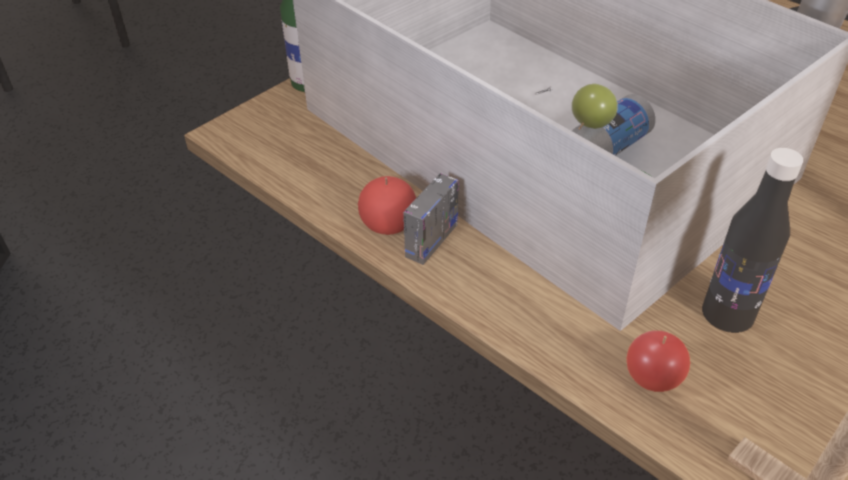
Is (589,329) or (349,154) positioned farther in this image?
(349,154)

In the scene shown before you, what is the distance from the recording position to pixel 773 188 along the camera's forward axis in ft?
2.66

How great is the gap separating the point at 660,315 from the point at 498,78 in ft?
1.71

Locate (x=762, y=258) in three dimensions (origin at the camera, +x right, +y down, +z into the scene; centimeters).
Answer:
(35.2, 1.9, 85.5)

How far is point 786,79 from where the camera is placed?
1073 mm

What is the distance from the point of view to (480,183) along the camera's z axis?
39.81 inches

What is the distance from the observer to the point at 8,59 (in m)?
2.59

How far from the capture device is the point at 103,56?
8.519 ft

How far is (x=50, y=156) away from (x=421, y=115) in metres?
1.57

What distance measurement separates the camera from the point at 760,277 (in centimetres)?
87.5

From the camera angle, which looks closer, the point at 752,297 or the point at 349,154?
the point at 752,297

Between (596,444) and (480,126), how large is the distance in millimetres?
853

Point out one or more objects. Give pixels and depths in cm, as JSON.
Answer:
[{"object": "box", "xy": [431, 218], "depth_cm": 98.9}]

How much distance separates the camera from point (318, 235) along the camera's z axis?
1087 millimetres

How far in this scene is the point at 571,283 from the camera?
0.97 m

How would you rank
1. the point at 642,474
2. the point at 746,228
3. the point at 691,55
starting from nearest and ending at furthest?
the point at 746,228, the point at 691,55, the point at 642,474

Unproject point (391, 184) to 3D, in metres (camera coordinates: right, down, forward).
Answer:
(-0.041, -0.069, 1.025)

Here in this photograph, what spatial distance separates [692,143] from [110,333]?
4.167 feet
